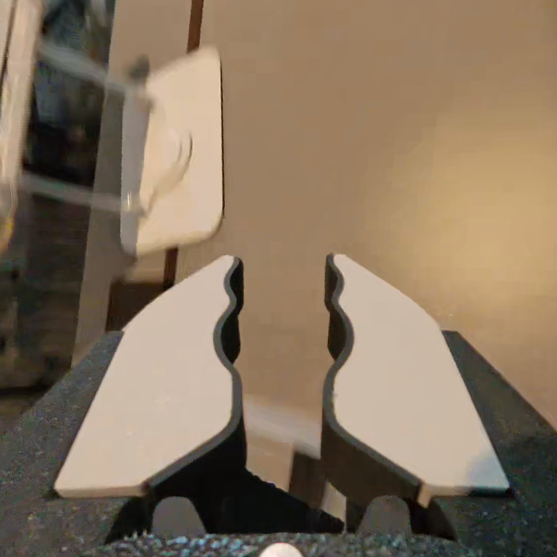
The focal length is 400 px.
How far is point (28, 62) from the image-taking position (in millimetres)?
397

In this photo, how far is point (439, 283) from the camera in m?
0.320

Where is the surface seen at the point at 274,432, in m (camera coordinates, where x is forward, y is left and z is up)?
(0.378, 0.003, -0.148)

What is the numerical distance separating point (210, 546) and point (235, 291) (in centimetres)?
7.6

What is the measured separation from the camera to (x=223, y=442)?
0.222 ft

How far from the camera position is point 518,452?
0.212ft

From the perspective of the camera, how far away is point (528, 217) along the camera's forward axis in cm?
29.4

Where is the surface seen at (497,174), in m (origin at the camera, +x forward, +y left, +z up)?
(0.310, -0.168, 0.078)

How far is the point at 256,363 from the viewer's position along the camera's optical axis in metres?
0.400

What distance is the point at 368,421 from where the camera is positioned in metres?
0.070

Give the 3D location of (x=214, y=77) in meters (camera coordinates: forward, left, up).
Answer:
(0.481, 0.072, 0.229)

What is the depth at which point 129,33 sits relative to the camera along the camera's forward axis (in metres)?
0.586

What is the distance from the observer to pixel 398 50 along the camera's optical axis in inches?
14.51
